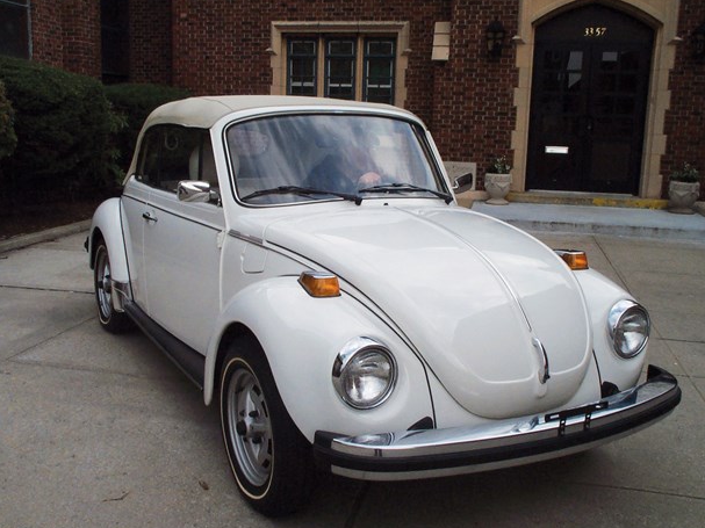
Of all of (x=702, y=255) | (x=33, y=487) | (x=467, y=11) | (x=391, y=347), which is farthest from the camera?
(x=467, y=11)

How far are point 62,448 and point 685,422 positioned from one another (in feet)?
11.3

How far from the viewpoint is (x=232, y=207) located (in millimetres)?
3892

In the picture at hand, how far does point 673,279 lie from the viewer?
8.17 m

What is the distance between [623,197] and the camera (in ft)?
42.2

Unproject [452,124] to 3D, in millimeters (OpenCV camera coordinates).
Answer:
(1755, -2451, 13190)

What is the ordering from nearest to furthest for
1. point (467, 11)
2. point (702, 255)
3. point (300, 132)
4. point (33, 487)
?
point (33, 487) → point (300, 132) → point (702, 255) → point (467, 11)

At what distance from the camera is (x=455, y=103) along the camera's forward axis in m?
13.2

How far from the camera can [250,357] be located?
3162mm

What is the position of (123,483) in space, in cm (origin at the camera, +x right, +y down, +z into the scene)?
(-107, 103, 349)

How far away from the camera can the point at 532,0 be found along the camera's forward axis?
12.7 m

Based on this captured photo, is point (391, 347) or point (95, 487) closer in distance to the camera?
point (391, 347)

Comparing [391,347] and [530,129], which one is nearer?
[391,347]

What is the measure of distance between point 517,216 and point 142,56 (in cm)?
929

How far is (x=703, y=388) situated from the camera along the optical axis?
16.1 feet

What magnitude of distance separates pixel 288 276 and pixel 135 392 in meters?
1.80

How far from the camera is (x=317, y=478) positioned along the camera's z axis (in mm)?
3063

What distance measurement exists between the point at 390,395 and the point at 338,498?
0.85m

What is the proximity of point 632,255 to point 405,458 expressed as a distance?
7.56 m

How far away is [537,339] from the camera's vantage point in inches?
120

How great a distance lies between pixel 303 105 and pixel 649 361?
3.08 metres

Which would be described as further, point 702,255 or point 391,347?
point 702,255

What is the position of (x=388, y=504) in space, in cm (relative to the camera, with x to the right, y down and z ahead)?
(16, 108, 336)
